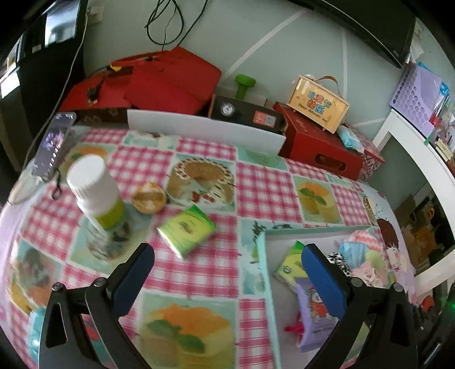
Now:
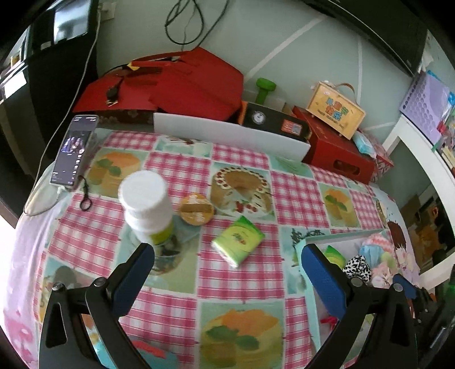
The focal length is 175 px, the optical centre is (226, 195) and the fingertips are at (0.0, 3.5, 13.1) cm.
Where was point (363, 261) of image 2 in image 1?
[341, 260]
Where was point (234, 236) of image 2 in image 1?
[180, 225]
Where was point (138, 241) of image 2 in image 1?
[93, 227]
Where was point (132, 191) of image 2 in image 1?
[78, 173]
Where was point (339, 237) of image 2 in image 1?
[313, 233]
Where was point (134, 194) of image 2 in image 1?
[78, 176]
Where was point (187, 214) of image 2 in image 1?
[139, 202]
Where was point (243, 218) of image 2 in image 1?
[194, 207]
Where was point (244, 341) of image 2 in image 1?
[187, 340]
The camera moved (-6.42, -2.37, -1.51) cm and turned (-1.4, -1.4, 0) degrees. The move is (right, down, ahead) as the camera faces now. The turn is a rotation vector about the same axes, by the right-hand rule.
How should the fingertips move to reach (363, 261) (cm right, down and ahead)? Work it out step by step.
Match in image 1: (341, 260)
Lens distortion: too large to triangulate
Estimated depth ~ 21.1 cm
Right of the camera ~ 23.1 cm
Down from the camera ~ 11.2 cm
Offset = (right, down, depth) - fingertips = (23.1, 11.2, 21.1) - (0.0, 3.5, 13.1) = (23.1, 7.7, 8.0) cm
Between the fingers? no
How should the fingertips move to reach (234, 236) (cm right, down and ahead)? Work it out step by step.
Match in image 1: (180, 225)
Lens distortion: small
Corrected for the turn = (180, 225) rotated by (1.4, 1.4, 0) degrees = (185, 220)
Parallax in x = 185 - 234 = -49 px
Pixels from centre = 185 - 226 = -41 px
Depth = (focal length * move right - pixels from centre * move ahead) / parallax = (175 * (-6.42) - (-41) * (-1.51)) / (-49) = (-1123.5 - 61.91) / (-49) = -1185.41 / (-49) = 24.2 cm
Right of the camera ~ 1.1 cm
Down from the camera ~ 5.8 cm
Offset = (right, down, depth) - fingertips = (1.1, 5.8, 24.2) - (0.0, 3.5, 13.1) = (1.1, 2.3, 11.1) cm
Between the fingers? no
